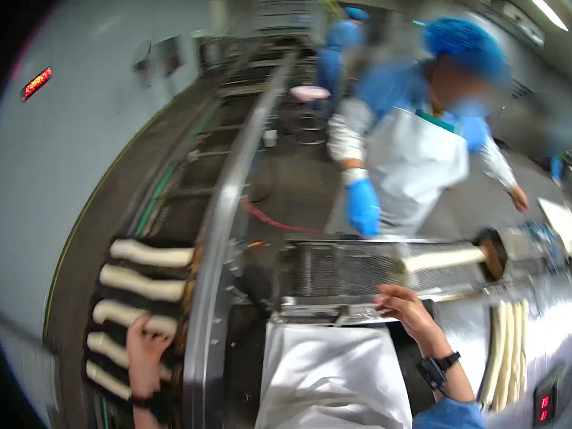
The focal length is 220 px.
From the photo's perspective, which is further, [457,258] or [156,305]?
[457,258]

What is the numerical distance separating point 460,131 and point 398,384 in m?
0.787

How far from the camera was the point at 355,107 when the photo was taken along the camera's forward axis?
576mm

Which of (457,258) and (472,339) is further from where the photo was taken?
(457,258)

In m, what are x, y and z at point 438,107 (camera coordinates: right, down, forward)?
(0.410, -0.307, 0.451)

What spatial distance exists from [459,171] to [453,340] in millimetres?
523

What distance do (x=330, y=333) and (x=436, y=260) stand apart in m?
0.417

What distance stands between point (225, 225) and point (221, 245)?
0.068 m

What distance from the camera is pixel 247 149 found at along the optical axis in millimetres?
902

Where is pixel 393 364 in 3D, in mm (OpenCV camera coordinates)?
(310, 455, 492)

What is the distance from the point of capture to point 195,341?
1.448 feet

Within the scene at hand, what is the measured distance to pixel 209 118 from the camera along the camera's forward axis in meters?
1.506

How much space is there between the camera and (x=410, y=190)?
60.2 cm

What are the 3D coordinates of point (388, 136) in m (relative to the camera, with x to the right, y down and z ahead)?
(0.278, -0.222, 0.538)

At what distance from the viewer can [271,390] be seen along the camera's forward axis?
1.438 ft

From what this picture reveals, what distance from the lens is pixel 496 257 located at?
49.1 centimetres

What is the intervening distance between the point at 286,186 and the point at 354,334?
113.5 cm

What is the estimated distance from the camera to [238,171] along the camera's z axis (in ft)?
2.634

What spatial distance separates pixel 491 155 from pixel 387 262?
1.909ft

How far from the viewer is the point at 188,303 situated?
0.471 m
